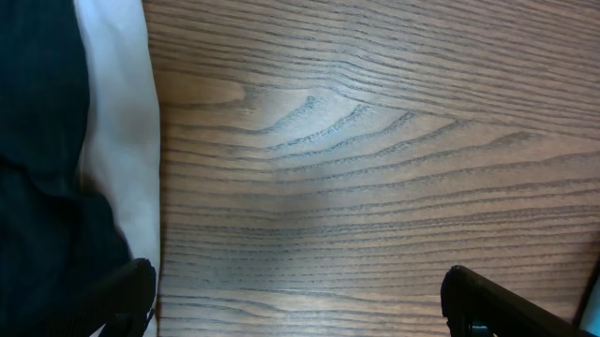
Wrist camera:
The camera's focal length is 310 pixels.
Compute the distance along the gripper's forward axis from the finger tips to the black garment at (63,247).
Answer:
Close to 0.034 m.
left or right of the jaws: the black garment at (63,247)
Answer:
I'm going with left.
